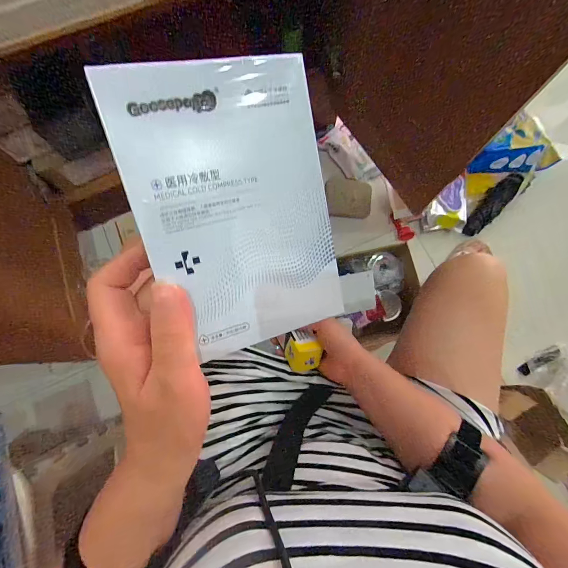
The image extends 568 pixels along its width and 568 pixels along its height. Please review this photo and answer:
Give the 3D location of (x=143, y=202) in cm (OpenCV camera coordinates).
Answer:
(-7.4, -4.3, 16.0)

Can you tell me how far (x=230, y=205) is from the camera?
17.9 cm

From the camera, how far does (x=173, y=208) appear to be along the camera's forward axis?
0.547ft

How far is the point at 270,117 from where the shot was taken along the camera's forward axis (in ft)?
0.59

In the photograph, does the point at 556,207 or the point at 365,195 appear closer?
the point at 365,195

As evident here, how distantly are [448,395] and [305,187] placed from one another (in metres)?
0.31

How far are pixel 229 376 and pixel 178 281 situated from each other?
0.733 ft

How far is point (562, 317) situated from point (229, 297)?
1223mm

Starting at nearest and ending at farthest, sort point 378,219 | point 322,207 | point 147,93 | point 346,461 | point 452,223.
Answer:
1. point 147,93
2. point 322,207
3. point 346,461
4. point 452,223
5. point 378,219

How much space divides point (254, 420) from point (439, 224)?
2.387ft

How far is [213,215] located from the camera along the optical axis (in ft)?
0.58

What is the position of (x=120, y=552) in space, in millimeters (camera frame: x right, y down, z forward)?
(-107, 176, 198)

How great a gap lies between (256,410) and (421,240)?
0.69m

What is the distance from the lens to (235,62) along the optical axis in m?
0.17

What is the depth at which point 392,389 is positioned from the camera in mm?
360

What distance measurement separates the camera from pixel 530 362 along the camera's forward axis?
774 millimetres

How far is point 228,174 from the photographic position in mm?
176

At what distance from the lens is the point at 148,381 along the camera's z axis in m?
0.17

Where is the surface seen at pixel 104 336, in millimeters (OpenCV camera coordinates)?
(-99, 29, 167)

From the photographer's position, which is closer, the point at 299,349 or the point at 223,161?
the point at 223,161

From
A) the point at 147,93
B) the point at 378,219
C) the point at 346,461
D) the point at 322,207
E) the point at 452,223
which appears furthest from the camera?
the point at 378,219

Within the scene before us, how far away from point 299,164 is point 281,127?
24mm

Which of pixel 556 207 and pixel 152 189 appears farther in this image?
pixel 556 207
